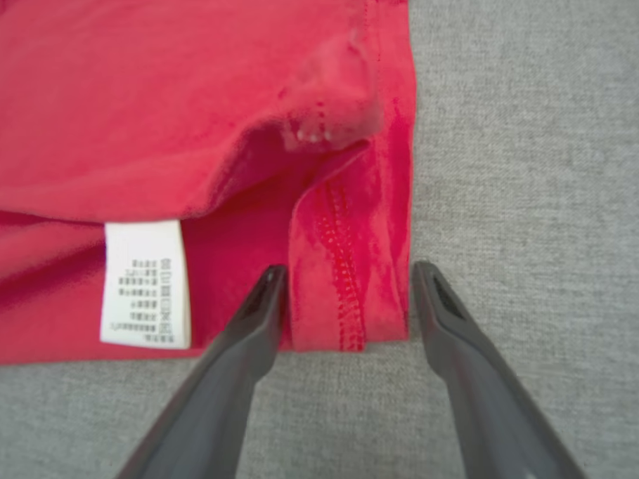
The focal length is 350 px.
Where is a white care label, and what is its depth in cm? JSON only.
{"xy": [145, 283], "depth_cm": 8.9}
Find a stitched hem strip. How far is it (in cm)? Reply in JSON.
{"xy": [346, 303], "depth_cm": 9.6}
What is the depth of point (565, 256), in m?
0.098
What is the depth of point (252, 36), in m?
0.143
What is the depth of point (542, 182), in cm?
10.6
